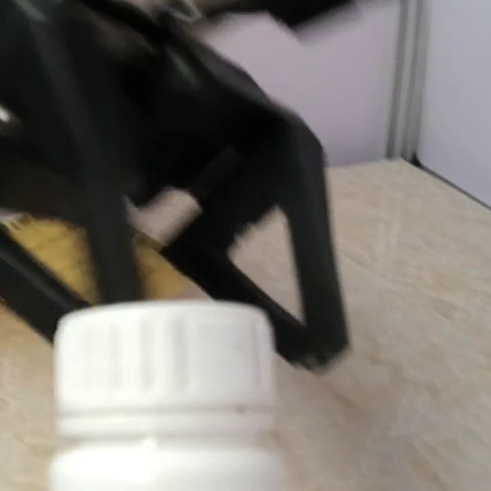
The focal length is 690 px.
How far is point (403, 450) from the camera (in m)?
0.436
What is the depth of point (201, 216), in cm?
24.0
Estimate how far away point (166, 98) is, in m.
0.195
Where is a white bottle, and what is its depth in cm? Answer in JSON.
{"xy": [165, 385], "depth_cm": 7.8}
